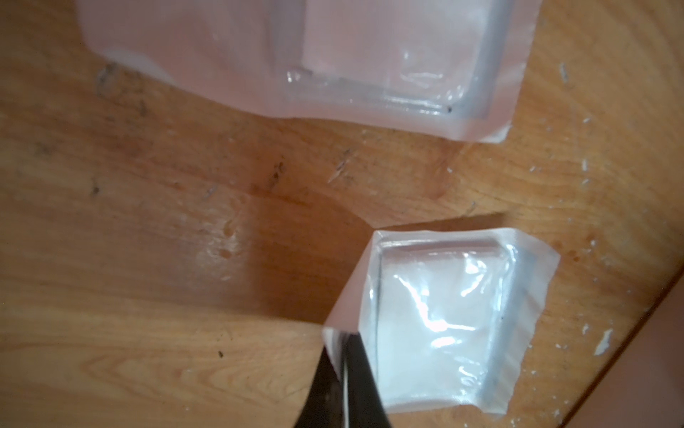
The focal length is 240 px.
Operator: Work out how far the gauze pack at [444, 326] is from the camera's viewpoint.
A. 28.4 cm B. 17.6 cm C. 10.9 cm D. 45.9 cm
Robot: C
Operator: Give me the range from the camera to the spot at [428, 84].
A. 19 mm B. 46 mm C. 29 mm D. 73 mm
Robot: D
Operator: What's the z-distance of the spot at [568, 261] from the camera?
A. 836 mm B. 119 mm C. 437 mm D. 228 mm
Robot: B
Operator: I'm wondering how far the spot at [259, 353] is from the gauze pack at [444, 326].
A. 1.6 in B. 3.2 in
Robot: B
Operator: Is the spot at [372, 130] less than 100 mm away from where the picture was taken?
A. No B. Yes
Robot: B
